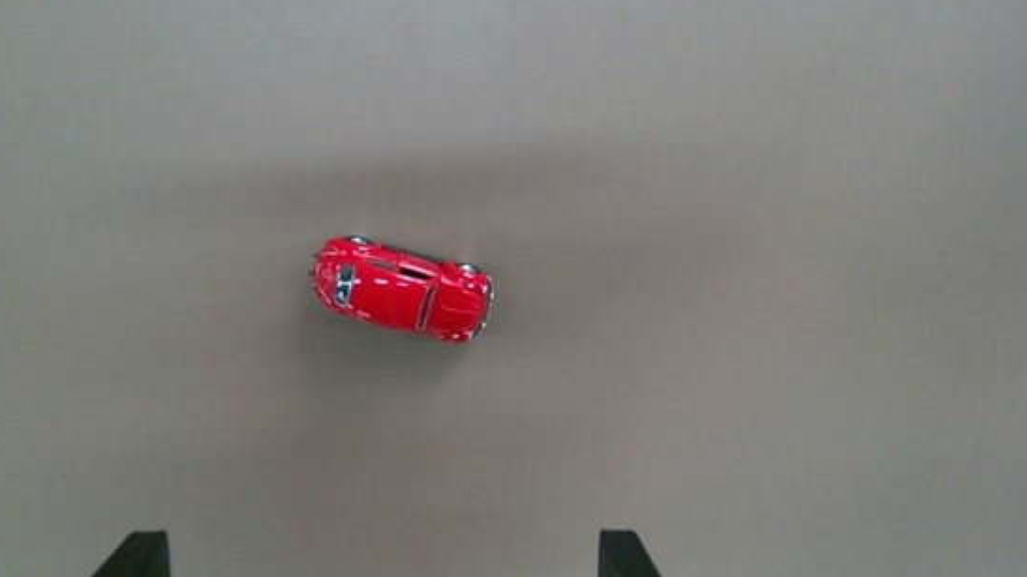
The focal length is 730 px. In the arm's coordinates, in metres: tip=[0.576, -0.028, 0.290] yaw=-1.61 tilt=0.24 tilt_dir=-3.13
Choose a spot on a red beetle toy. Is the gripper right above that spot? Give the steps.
Red beetle toy: at (402, 288)
Spot straight below the gripper: (407, 215)
Error right in the image ≈ -0.003 m
Error up in the image ≈ -0.027 m
Image right, in the arm's axes = (cos(yaw), sin(yaw)) = (cos(-1.61), sin(-1.61)) = (-0.039, -0.999)
Image up, in the arm's axes = (-sin(yaw), cos(yaw)) = (0.999, -0.039)
Move = error right · image right + error up · image up = -0.003 · (-0.039, -0.999) + (-0.027) · (0.999, -0.039) = (-0.027, 0.004) m
New position = tip + move = (0.576, -0.028) + (-0.027, 0.004) = (0.549, -0.024) m
Distance to move = √((-0.027)² + 0.004²) = 0.027 m
Lined up (within 0.02 m)? 0.027 ≥ 0.02, so no
